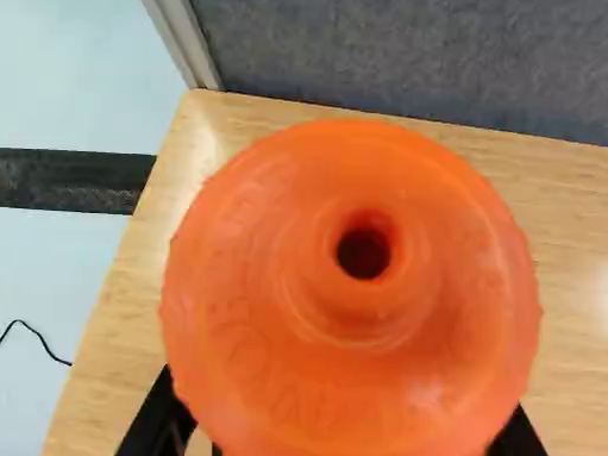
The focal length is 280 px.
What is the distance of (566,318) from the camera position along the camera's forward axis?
0.875ft

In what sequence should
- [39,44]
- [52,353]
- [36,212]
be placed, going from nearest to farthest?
1. [52,353]
2. [36,212]
3. [39,44]

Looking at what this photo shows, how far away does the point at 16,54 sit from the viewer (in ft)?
5.124

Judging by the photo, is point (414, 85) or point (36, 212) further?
point (36, 212)

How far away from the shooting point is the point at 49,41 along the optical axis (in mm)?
1574

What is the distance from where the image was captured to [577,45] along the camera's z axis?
0.867ft

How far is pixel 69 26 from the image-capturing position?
159.9 cm

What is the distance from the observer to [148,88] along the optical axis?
1.399 meters

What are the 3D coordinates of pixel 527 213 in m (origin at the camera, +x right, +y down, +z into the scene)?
(0.264, -0.018, 0.310)

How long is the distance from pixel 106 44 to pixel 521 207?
194.6 cm

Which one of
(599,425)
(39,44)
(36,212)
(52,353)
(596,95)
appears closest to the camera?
(599,425)

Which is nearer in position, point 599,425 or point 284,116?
point 599,425

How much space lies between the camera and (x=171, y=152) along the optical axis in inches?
14.85

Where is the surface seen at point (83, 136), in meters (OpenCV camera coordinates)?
(-0.949, -0.396, 1.333)

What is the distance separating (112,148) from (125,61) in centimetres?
49.9

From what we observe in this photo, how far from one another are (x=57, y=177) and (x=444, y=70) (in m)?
1.501

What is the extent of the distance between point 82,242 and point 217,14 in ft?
3.739

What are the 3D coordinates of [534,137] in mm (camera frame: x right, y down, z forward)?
(305, -121, 348)

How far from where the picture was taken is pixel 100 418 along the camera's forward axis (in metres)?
0.273

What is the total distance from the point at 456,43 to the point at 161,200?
375 millimetres

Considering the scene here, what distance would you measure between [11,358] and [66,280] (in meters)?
0.302

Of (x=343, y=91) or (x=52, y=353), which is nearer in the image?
(x=343, y=91)

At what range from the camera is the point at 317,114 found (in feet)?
1.254
